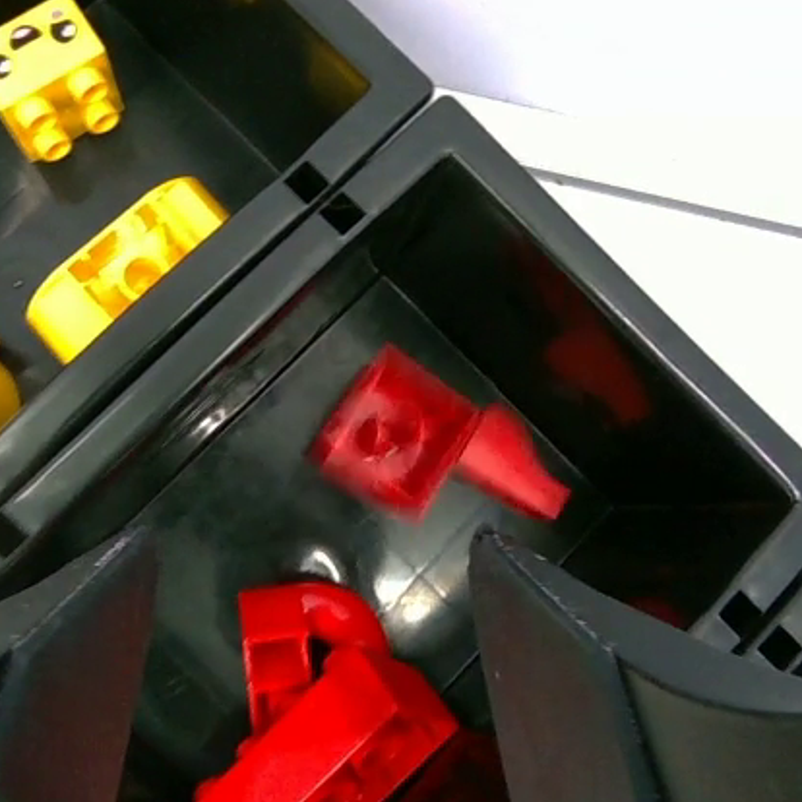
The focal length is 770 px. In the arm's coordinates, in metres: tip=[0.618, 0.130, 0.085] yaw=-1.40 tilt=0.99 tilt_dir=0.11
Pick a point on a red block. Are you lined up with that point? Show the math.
Red block: pixel (308, 779)
Going straight down, the gripper lands at: (289, 544)
Offset right in the image: about 0.002 m
Offset up in the image: about -0.053 m
Image right, in the arm's axes = (cos(yaw), sin(yaw)) = (cos(-1.40), sin(-1.40)) = (0.170, -0.985)
Image up, in the arm's axes = (-sin(yaw), cos(yaw)) = (0.985, 0.170)
Move = offset right * image right + offset up * image up = 0.002 * (0.170, -0.985) + (-0.053) * (0.985, 0.170) = (-0.052, -0.011) m
New position = tip + move = (0.618, 0.130) + (-0.052, -0.011) = (0.566, 0.119) m
Length of the move = sqrt((-0.052)^2 + (-0.011)^2) = 0.053 m
Lined up (within 0.02 m)? 0.053 >= 0.02, so no
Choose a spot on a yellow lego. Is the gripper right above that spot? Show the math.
Yellow lego: pixel (41, 72)
Going straight down, the gripper lands at: (289, 544)
Offset right in the image: about -0.066 m
Offset up in the image: about 0.120 m
Image right, in the arm's axes = (cos(yaw), sin(yaw)) = (cos(-1.40), sin(-1.40)) = (0.170, -0.985)
Image up, in the arm's axes = (-sin(yaw), cos(yaw)) = (0.985, 0.170)
Move = offset right * image right + offset up * image up = -0.066 * (0.170, -0.985) + 0.120 * (0.985, 0.170) = (0.107, 0.085) m
New position = tip + move = (0.618, 0.130) + (0.107, 0.085) = (0.725, 0.215) m
Length of the move = sqrt(0.107^2 + 0.085^2) = 0.137 m
Lined up (within 0.02 m)? 0.137 >= 0.02, so no
